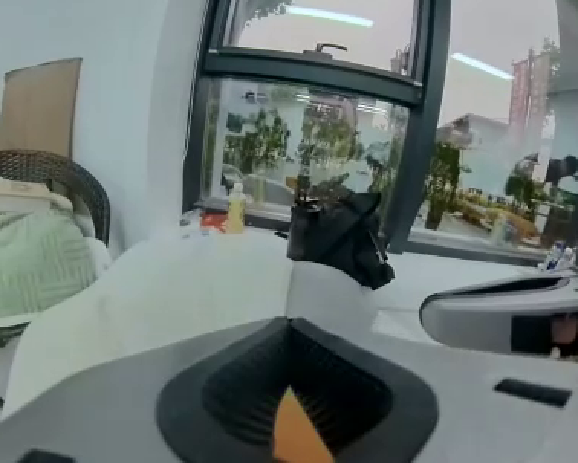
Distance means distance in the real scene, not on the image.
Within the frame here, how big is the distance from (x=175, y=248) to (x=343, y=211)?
1.638 ft

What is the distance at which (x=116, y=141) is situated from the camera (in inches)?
23.55

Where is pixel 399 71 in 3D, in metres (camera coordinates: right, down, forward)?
(0.450, -0.636, 0.741)

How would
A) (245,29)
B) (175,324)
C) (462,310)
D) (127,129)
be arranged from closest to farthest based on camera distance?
(462,310) < (175,324) < (127,129) < (245,29)

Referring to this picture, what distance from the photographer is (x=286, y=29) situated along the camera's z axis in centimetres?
71.6

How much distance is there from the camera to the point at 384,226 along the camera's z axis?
101.2cm

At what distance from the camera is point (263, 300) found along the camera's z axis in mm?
549

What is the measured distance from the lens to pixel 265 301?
0.550m

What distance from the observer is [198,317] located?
0.465m

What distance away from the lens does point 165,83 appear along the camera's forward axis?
0.585m

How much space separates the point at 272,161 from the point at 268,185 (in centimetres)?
11.5

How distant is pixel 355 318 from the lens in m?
0.565

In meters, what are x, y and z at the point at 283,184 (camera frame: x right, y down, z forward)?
(-0.024, -0.214, 1.024)

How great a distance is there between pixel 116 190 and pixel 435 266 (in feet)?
4.115

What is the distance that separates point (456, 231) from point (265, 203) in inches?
39.44

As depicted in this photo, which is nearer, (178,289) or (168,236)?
(178,289)

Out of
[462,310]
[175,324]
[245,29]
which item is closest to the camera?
[462,310]

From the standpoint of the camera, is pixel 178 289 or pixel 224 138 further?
pixel 224 138

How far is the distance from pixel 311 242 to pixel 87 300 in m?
0.576

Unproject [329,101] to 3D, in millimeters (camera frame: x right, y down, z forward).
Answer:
(170, -539, 859)

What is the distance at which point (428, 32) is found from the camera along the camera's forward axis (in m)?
0.635

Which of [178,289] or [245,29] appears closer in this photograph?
[178,289]

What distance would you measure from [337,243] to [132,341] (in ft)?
1.795
